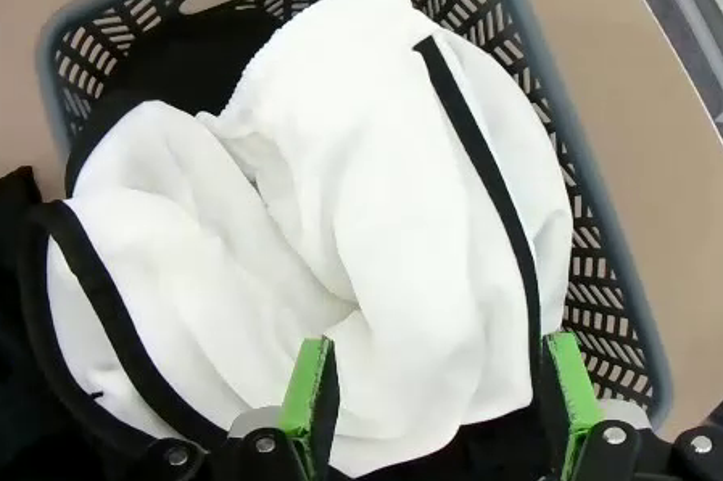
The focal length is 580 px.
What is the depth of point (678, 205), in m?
0.430
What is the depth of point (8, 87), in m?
0.314
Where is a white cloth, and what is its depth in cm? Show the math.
Location: (324, 208)
Edge pixels: (246, 67), (455, 430)
Size in the image = √((455 - 246)² + (430 - 67)²) = 419 px
Actual size ≈ 15.9 cm
Distance from the camera = focal length × actual size / size in the image = 580 × 15.9 / 419 = 22.0 cm
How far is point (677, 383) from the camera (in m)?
0.421
